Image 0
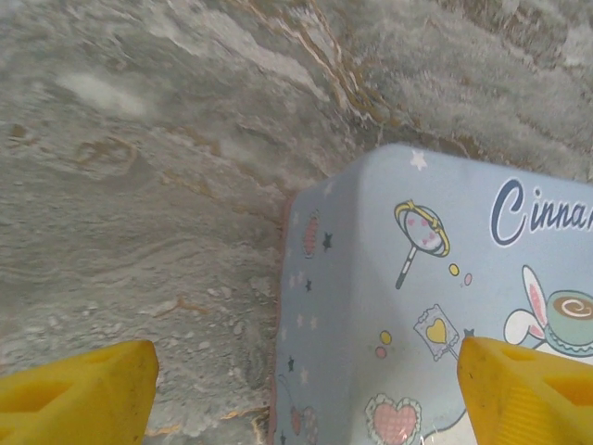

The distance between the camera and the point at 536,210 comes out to 4.7 inches.
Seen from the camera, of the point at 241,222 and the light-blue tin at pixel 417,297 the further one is the point at 241,222.
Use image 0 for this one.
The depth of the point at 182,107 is 6.2 inches.
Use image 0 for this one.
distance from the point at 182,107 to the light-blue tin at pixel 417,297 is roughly 4.9 inches
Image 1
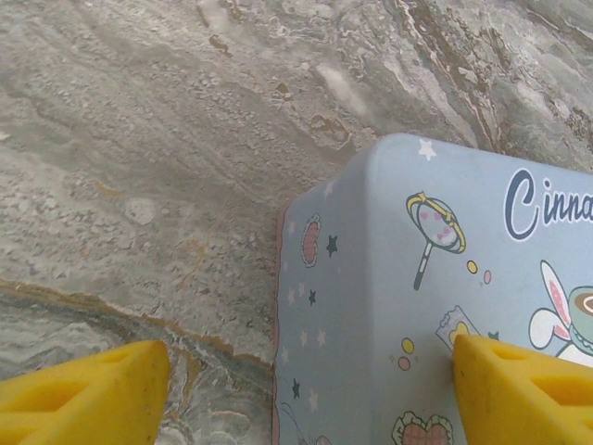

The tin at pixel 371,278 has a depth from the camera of 3.5 inches.
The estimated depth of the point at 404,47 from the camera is 8.2 inches.
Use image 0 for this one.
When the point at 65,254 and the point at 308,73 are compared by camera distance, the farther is the point at 308,73.
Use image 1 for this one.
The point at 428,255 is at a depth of 3.8 inches.
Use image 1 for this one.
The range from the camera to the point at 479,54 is 9.3 inches.
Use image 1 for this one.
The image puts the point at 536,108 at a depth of 9.9 inches.
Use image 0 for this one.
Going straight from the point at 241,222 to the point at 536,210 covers 4.5 inches.
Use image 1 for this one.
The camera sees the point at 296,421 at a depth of 5.0 inches.
